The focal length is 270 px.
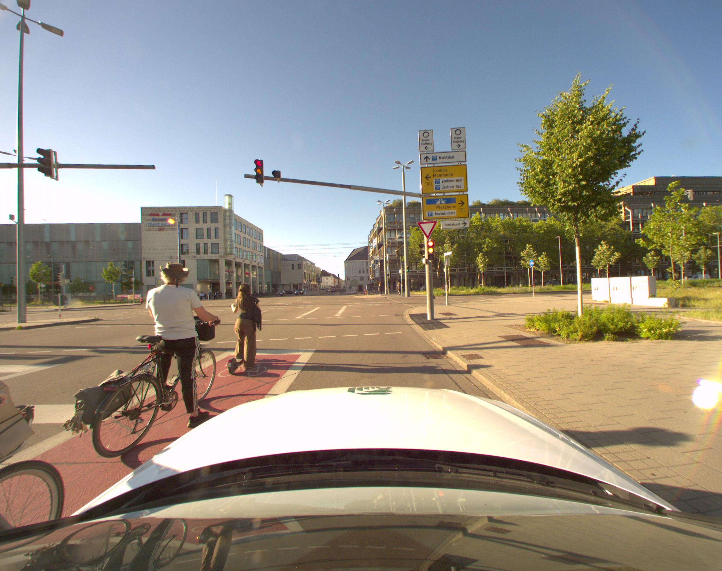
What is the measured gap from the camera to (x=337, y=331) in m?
9.00

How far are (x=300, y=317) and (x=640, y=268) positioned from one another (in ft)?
301

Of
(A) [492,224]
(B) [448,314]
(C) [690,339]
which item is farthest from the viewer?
(A) [492,224]

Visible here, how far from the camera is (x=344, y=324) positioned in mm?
10453

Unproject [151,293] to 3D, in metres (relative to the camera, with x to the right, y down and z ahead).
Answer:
(-2.30, 0.10, 2.89)

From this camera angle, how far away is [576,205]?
7318mm

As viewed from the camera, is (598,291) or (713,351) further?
(598,291)

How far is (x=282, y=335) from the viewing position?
8.31 meters

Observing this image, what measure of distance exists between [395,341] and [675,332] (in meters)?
6.59

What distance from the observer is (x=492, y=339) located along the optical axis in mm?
6853

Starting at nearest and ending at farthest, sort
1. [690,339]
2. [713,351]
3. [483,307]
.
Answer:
[713,351] < [690,339] < [483,307]

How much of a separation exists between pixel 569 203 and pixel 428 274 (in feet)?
197

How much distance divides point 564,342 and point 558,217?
3.45m

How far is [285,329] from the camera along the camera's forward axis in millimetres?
9469

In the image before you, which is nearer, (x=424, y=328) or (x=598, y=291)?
(x=424, y=328)

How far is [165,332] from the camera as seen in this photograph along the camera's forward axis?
2.89 metres

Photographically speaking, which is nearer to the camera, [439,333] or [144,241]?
[439,333]

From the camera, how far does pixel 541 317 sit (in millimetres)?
7327

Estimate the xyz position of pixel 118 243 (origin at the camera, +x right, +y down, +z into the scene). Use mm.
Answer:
(-55060, -8828, 60097)

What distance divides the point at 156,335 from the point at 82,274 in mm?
82477

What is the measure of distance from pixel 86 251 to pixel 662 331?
86932mm

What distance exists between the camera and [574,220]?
7.28 m

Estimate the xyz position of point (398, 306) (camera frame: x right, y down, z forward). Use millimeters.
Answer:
(2195, 1517, 18366)
